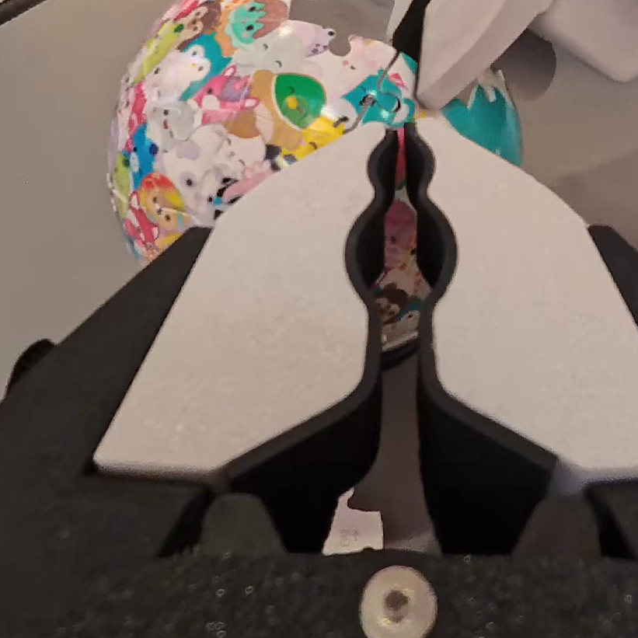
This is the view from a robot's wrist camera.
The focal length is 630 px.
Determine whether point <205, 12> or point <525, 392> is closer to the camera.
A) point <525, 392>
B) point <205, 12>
A
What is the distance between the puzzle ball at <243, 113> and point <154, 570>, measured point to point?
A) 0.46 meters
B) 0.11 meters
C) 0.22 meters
B
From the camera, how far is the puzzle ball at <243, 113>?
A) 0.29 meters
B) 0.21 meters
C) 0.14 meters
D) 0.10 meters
C
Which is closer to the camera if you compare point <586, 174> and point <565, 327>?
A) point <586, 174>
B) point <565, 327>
B
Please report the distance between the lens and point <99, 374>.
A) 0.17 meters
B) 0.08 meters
B
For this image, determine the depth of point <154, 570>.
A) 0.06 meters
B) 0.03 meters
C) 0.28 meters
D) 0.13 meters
A
